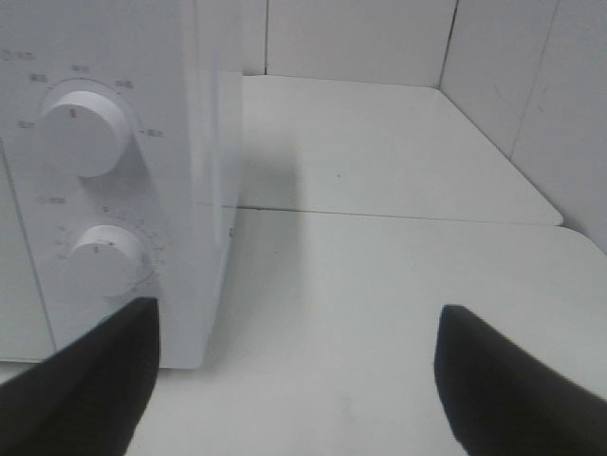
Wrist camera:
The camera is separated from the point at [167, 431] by 11.6 inches.
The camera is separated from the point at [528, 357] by 3.6 inches.
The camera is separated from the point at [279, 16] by 39.6 inches.
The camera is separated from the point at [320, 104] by 37.5 inches.
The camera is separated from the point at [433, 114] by 37.5 inches.
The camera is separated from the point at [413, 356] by 14.5 inches.
